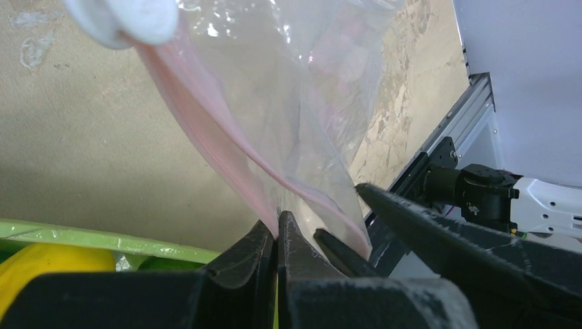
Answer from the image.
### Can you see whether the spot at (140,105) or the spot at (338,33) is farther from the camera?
the spot at (338,33)

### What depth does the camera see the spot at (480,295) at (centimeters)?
~13.8cm

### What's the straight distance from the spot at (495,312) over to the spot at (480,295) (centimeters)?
~0.9cm

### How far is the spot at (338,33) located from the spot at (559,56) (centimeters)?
~44.2cm

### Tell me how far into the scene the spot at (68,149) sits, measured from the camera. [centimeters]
~23.1cm

